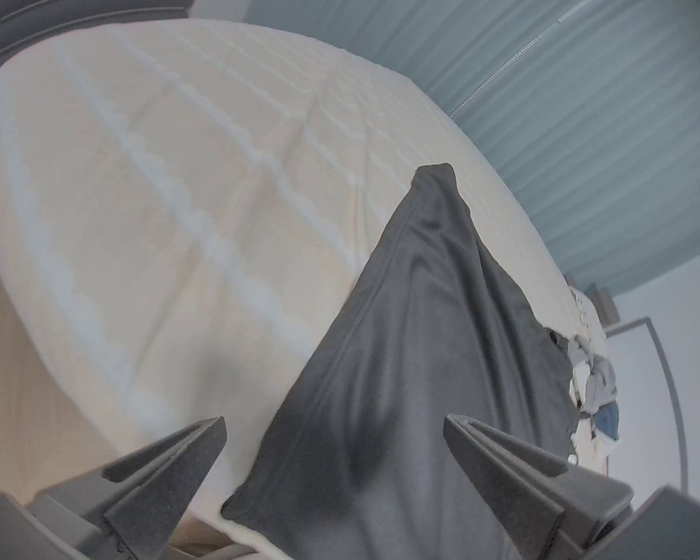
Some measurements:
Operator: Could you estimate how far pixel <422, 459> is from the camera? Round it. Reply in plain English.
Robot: Pixel <422, 459> sits 12 centimetres from the camera.
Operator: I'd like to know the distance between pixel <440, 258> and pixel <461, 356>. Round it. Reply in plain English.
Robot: The vector from pixel <440, 258> to pixel <461, 356> has a length of 10 centimetres.
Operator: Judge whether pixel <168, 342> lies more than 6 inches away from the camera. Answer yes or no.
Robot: no
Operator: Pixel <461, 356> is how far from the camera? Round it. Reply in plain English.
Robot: Pixel <461, 356> lies at roughly 18 centimetres from the camera.
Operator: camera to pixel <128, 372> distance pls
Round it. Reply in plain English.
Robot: The depth of pixel <128, 372> is 7 centimetres.
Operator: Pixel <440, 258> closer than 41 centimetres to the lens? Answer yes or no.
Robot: yes
